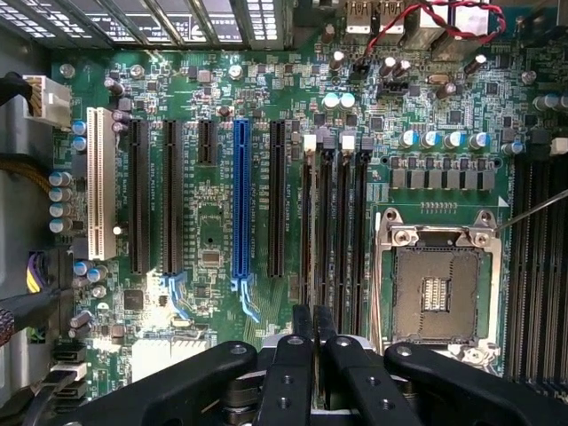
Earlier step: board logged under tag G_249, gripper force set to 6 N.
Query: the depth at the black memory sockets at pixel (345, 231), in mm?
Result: 204 mm.
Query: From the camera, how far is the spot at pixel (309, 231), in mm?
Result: 204 mm.
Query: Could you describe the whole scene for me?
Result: A green computer motherboard sits inside a metal case, seen from above. It has rows of long slots in black, blue and off-white, a metal-framed processor socket on the right, and many small capacitors. A black gripper reaches in from the bottom edge, and some cables show at the left and top.
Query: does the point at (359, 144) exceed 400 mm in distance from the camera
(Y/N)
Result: N.
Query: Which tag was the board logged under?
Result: The board was logged under tag G_249.
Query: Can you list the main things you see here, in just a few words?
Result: Circuit board, slots, CPU socket, capacitors, cables, black gripper
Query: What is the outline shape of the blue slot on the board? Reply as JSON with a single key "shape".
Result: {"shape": "long narrow rectangle"}
